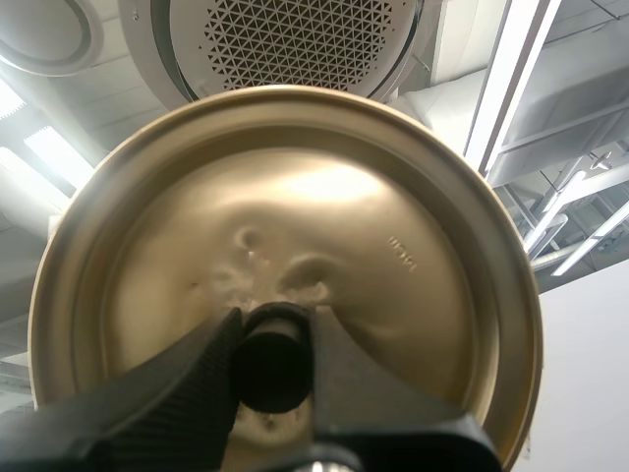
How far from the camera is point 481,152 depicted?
2221 mm

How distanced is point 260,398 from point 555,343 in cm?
57.2

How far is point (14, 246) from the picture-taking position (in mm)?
2322

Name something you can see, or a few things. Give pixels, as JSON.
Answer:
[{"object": "lid", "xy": [412, 246]}, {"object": "black knob", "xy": [274, 366]}]

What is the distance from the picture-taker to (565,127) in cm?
240.7

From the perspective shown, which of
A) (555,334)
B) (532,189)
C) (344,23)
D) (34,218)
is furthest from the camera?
(532,189)

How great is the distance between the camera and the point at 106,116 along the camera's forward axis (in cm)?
221.6

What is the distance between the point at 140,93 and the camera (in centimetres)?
216.0

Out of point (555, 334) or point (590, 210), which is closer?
point (555, 334)

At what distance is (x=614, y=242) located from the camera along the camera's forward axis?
12.626 ft

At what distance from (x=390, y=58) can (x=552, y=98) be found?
6.955ft

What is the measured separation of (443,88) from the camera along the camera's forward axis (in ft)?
8.117

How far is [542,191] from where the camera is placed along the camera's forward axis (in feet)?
14.065

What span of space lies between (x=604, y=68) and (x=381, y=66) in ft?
7.541

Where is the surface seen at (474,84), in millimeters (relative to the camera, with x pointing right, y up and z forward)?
(992, 981, 2467)

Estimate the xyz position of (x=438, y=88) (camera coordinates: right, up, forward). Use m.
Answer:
(0.766, 0.960, 2.483)

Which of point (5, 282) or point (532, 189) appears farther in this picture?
point (532, 189)

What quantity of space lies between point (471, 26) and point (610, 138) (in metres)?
1.399
